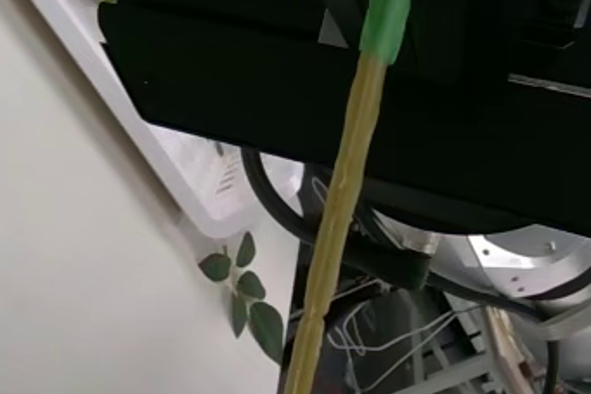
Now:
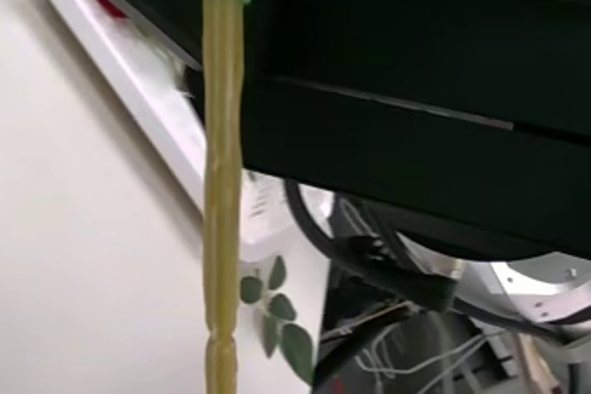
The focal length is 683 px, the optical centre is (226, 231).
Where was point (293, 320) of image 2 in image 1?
[263, 298]
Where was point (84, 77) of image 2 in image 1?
[41, 44]
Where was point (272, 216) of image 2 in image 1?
[240, 191]
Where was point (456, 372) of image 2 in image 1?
[426, 348]
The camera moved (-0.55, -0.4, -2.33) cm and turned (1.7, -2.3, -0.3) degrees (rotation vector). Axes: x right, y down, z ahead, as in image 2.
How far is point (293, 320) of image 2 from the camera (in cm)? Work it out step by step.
Same point in image 1: (263, 298)
Lens distortion: small
Without the rotation = (263, 298) rotated by (-1.7, 2.3, 0.3) degrees = (290, 319)
Parallax in x = 290 - 293 = -3 px, too small to triangulate
Estimated depth ≈ 76.6 cm
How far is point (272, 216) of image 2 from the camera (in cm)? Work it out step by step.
Same point in image 1: (240, 191)
Lens distortion: small
Without the rotation = (240, 191) rotated by (-1.7, 2.3, 0.3) degrees = (268, 211)
Parallax in y = 211 - 216 = -5 px, too small to triangulate
Estimated depth ≈ 75.3 cm
